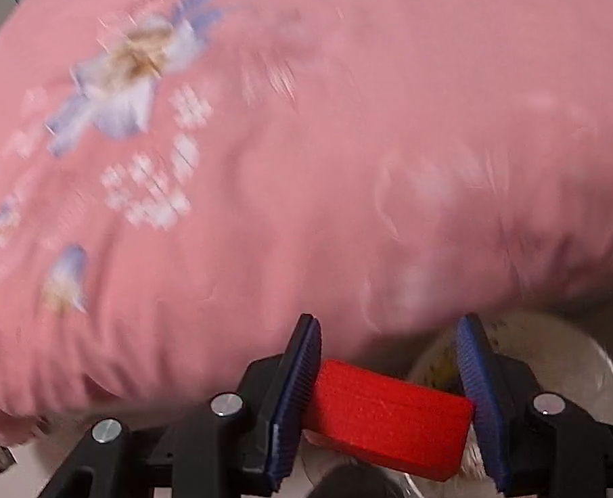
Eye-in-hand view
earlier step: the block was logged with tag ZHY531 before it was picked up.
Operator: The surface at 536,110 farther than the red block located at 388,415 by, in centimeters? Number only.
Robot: 8.8
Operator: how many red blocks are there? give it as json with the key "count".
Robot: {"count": 1}
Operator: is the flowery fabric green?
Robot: no, it's pink.
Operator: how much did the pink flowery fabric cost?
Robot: i can't tell its price from a photo.
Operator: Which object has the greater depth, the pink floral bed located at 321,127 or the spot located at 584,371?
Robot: spot located at 584,371
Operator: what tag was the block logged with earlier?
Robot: it was logged with tag ZHY531.
